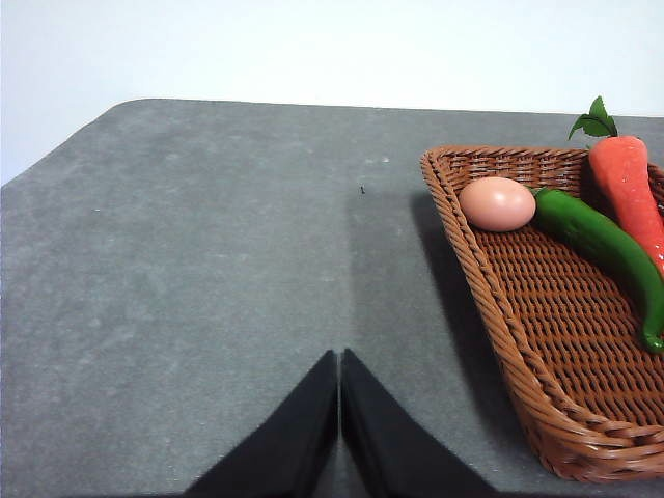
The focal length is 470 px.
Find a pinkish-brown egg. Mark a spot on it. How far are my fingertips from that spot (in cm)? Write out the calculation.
Where the fingertips would meet: at (343, 362), depth ~ 12.3 cm
Pinkish-brown egg: at (496, 202), depth ~ 39.1 cm
Forward = object depth - fingertip depth = 39.1 - 12.3 = 26.8 cm
Right of the fingertips ~ 12.9 cm
Down from the fingertips ~ -6.9 cm
Straight-line distance = sqrt(forward**2 + right**2 + down**2) = sqrt(26.8**2 + 12.9**2 + (-6.9)**2) = 30.5 cm
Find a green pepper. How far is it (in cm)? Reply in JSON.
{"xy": [563, 217], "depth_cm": 38.5}
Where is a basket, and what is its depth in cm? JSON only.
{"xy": [584, 388], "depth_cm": 26.8}
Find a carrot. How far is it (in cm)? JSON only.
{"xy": [618, 158], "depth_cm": 39.2}
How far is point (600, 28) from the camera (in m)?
0.68
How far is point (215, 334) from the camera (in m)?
0.31
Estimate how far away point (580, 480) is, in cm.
21.9
